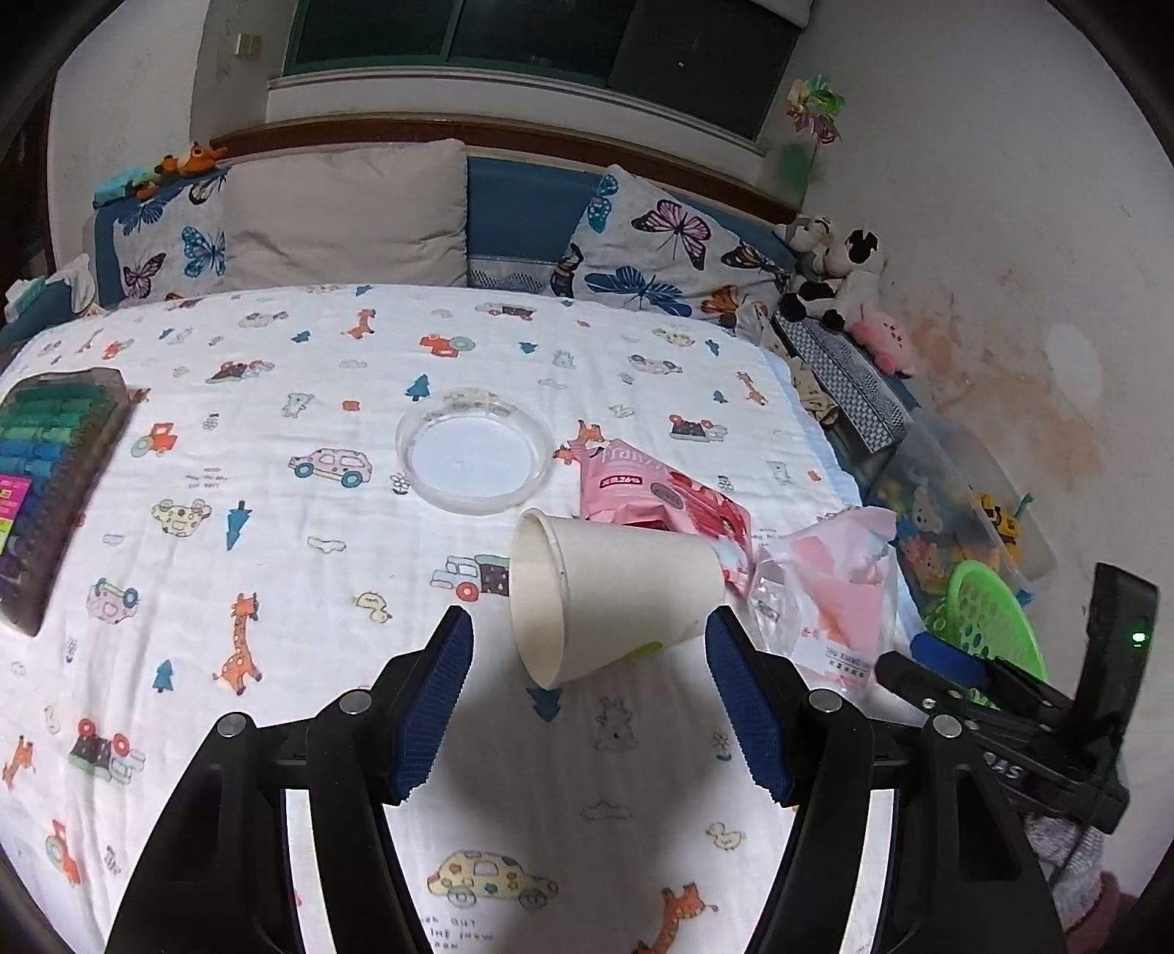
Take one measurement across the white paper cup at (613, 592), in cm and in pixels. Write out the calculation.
Physical size ≈ 6.0 cm
Opposite edges: (601, 667), (624, 526)
Apparent size = sqrt((624 - 601)^2 + (667 - 526)^2) = 143 px
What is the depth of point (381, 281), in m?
0.815
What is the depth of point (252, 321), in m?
0.311
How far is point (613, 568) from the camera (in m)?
0.174
